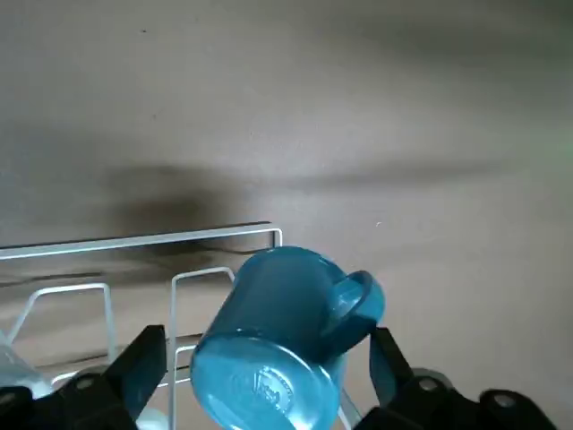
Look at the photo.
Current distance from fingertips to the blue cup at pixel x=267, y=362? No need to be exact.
Something like 22 millimetres.
